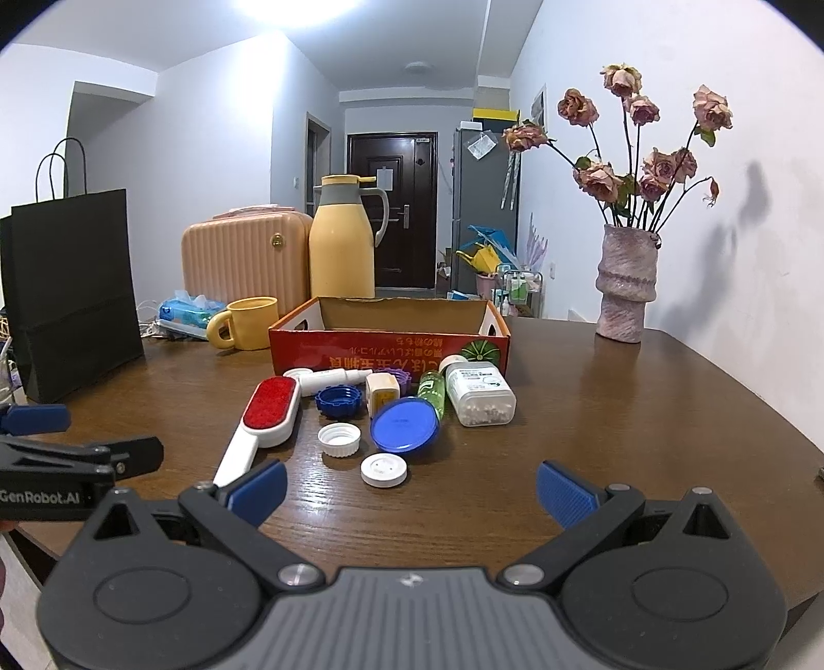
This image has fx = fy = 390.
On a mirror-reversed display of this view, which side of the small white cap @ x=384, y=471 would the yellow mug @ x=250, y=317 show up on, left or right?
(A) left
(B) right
B
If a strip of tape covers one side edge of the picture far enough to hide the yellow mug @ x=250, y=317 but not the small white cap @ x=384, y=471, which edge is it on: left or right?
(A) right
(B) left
B
